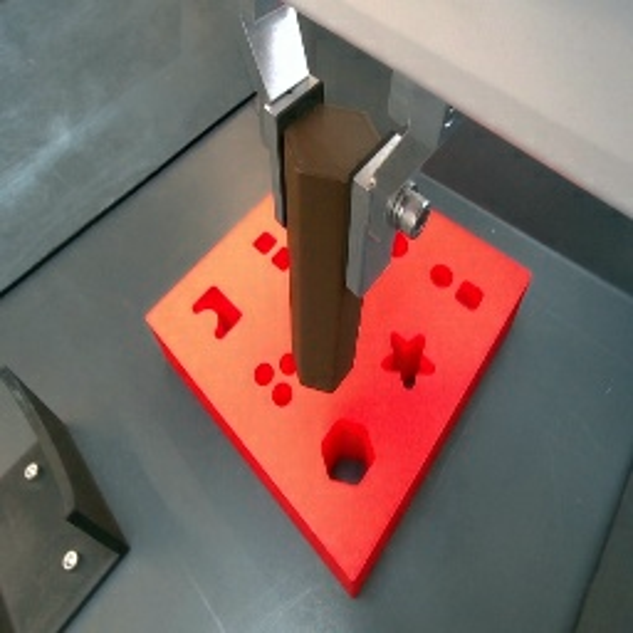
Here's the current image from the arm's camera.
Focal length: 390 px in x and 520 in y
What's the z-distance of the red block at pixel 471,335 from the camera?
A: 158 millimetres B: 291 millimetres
B
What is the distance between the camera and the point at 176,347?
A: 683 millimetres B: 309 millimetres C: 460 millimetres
B
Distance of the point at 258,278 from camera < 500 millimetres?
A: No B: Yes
B
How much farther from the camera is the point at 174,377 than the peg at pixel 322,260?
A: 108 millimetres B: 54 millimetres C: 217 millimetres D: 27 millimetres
C
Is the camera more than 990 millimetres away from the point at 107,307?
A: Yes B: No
B
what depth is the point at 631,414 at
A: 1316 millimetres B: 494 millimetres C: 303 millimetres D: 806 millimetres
C
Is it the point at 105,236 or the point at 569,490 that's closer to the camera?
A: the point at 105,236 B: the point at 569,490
B
